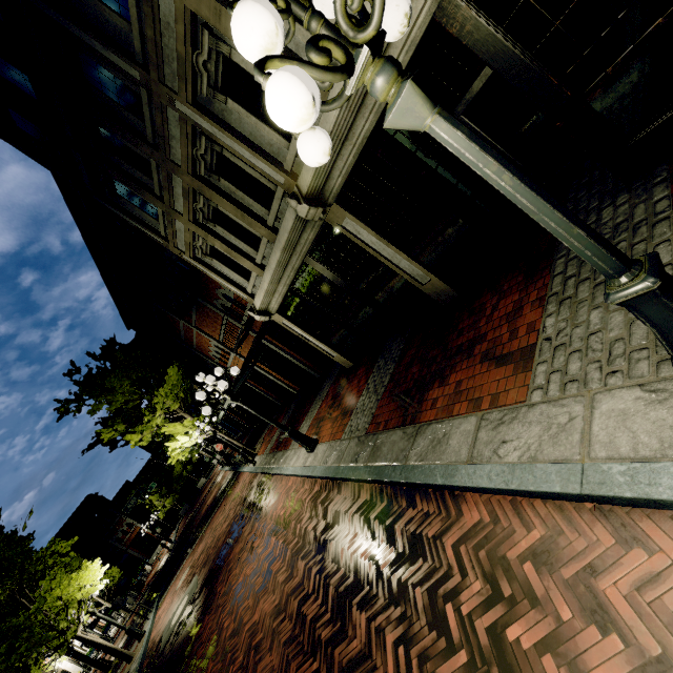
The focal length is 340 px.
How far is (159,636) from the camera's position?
13.4 meters

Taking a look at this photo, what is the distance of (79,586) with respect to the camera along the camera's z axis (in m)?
14.0

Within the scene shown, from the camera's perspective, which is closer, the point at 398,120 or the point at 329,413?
the point at 398,120

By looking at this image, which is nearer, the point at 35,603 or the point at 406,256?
the point at 406,256

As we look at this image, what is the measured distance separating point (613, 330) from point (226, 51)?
622 centimetres

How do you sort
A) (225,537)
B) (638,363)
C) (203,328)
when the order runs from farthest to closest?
(203,328) > (225,537) > (638,363)

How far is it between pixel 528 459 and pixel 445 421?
1.51 meters

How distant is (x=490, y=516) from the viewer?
318cm

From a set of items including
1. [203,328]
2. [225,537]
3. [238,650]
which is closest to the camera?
[238,650]

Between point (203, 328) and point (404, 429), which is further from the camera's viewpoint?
point (203, 328)

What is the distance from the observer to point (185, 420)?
17.9 meters

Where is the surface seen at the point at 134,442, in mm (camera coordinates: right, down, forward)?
(-10565, 5516, 17562)

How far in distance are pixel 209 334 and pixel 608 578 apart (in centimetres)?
1843

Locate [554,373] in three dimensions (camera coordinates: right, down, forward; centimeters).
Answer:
(215, 37, 332)

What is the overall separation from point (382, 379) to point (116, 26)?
7.98 m

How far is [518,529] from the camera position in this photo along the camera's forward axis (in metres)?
2.86

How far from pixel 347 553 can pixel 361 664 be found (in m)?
1.47

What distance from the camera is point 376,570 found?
4.16m

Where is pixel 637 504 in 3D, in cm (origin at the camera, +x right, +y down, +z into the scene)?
(196, 109, 219)

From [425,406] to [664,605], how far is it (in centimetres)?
343

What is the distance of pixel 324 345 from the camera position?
35.5 ft

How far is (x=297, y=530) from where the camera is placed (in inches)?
284

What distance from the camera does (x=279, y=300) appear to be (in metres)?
9.72
